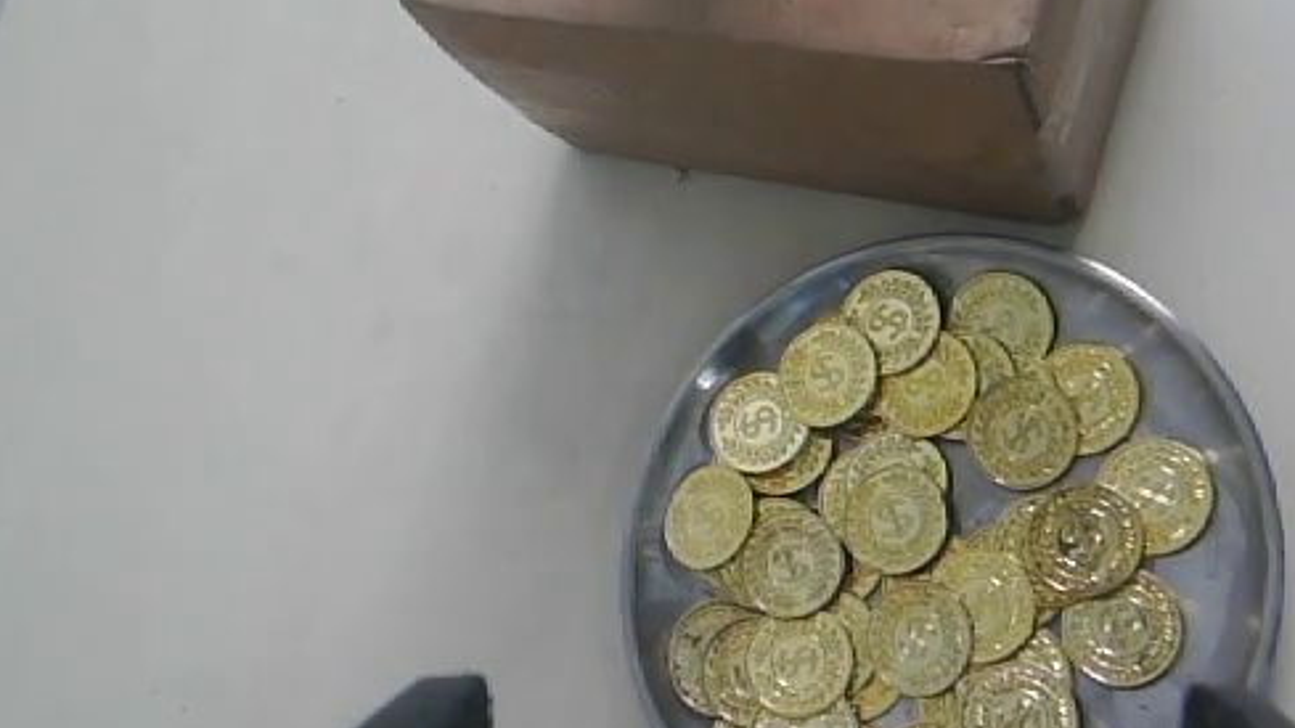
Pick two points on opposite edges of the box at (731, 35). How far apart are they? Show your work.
Physical size ≈ 21.1 cm
Endpoints: (432, 35), (1134, 35)
Size in pixels = 1134 - 432 = 702 px
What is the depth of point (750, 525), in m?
0.410
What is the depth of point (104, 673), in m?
0.501
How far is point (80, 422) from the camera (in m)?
0.535
